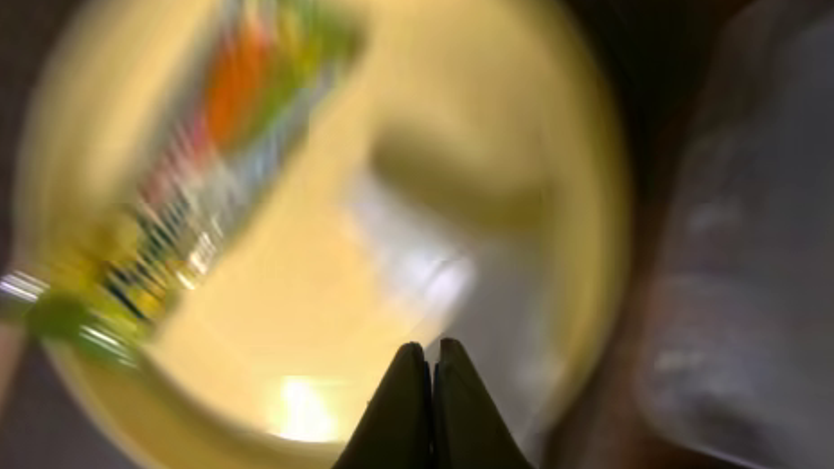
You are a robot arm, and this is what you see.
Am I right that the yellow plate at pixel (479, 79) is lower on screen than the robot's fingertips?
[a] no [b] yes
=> [a]
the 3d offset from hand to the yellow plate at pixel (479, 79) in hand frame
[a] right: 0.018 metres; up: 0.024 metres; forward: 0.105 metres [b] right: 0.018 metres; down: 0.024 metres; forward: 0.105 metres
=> [a]
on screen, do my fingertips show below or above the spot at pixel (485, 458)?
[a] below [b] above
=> [b]
